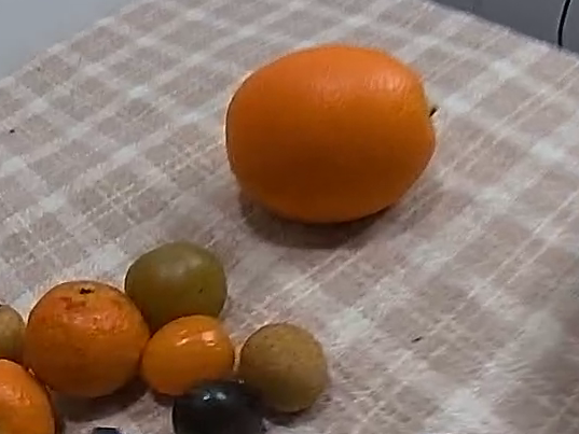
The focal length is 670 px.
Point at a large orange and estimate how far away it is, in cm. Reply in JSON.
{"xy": [328, 131], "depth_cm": 21.0}
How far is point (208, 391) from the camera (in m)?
0.177
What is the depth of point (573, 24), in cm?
46.3
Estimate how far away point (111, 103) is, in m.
0.335
